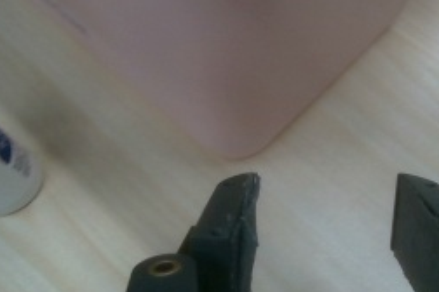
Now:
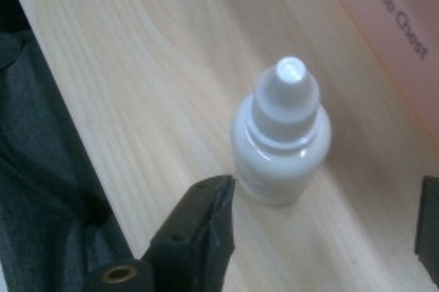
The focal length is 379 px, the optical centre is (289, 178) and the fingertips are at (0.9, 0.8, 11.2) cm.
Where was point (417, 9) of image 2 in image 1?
out of view
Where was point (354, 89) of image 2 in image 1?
[69, 81]
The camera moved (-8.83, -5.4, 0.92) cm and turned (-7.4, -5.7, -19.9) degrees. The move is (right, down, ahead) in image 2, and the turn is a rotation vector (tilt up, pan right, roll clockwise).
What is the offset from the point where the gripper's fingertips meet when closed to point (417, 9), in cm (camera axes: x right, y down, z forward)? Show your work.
Match in image 1: out of view, so can't triangulate
Depth: about 13.0 cm
Right of the camera = (x - centre x) * depth / focal length = (417 - 289) * 13.0 / 379 = 4.4 cm
Down from the camera = (y - centre y) * depth / focal length = (9 - 178) * 13.0 / 379 = -5.8 cm
From the fingertips = (right, down, depth) - fingertips = (4.4, -5.8, 13.0) - (0.9, 0.8, 11.2) = (3.5, -6.6, 1.8) cm
Between the fingers? no
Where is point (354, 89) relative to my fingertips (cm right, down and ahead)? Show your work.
Match in image 1: (69, 81)
Lens distortion: small
With the camera's turn undone = (69, 81) rotated by (7.4, 5.7, 19.9) degrees = (160, -31)
Disparity in x = 160 - 354 = -194 px
Pixels from centre = 160 - 289 = -129 px
Depth = (focal length * move right - pixels from centre * move ahead) / disparity = (379 * (-8.83) - (-129) * 0.92) / (-194) = (-3346.57 - (-118.68)) / (-194) = -3227.89 / (-194) = 16.6 cm
Right of the camera = (x - centre x) * depth / focal length = (354 - 289) * 16.6 / 379 = 2.8 cm
Down from the camera = (y - centre y) * depth / focal length = (89 - 178) * 16.6 / 379 = -3.9 cm
From the fingertips = (right, down, depth) - fingertips = (2.8, -3.9, 16.6) - (0.9, 0.8, 11.2) = (1.9, -4.7, 5.4) cm
Between the fingers? no
